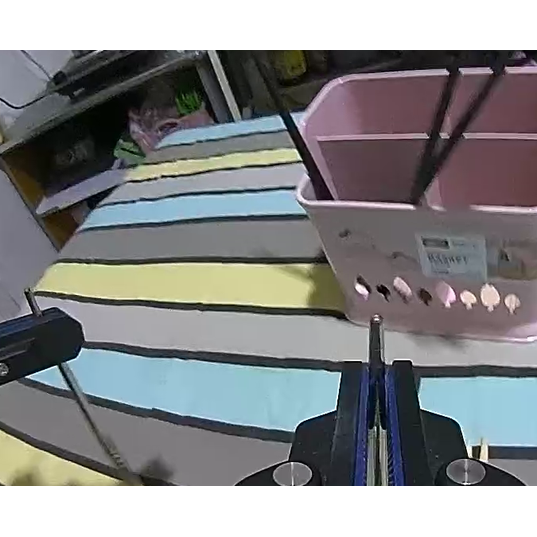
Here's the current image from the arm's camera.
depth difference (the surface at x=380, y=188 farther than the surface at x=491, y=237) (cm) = 6.2
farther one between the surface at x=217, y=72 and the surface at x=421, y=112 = surface at x=217, y=72
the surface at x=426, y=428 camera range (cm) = 8.8
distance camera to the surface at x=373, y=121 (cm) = 31.3
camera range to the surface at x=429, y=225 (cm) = 24.3
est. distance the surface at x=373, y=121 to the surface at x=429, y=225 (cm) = 10.4
